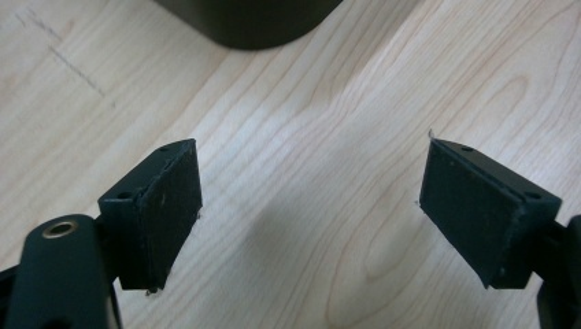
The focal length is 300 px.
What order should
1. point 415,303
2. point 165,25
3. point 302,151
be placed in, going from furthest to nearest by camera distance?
point 165,25
point 302,151
point 415,303

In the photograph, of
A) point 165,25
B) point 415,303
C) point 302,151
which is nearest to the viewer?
point 415,303

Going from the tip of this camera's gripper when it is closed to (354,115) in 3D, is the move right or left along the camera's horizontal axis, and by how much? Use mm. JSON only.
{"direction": "right", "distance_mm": 18}

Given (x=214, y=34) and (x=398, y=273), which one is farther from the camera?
(x=214, y=34)

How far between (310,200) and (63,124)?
0.459 feet

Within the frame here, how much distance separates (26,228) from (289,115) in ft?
0.451

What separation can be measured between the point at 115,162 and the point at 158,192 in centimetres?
8.8

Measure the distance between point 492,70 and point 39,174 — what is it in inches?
8.77

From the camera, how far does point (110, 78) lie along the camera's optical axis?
16.4 centimetres

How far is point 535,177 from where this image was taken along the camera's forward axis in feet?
0.368

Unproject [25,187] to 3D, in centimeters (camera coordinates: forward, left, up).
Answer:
(15.0, 13.5, -1.1)

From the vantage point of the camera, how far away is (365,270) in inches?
4.38

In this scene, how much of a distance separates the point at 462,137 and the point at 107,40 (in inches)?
7.78

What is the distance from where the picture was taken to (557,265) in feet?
0.208

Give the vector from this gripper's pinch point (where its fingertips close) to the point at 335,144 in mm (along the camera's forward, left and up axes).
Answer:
(18, -9, 11)

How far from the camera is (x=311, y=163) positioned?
12.8cm

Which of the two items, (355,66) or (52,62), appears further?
(52,62)

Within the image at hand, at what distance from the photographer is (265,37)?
14.3 centimetres

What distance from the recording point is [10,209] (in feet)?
0.482

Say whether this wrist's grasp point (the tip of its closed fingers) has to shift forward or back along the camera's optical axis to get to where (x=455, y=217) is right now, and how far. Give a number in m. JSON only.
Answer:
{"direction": "back", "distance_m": 0.026}

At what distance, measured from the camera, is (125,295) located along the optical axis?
12.3 cm

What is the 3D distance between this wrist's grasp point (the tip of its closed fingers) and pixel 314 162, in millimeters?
17

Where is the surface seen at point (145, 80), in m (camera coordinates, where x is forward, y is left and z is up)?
(0.159, 0.078, 0.046)

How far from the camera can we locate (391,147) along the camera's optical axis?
0.125m

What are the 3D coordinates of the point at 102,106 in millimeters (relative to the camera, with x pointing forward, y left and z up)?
(158, 101, 31)

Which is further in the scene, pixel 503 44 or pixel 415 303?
pixel 503 44

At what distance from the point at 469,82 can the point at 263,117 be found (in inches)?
3.63
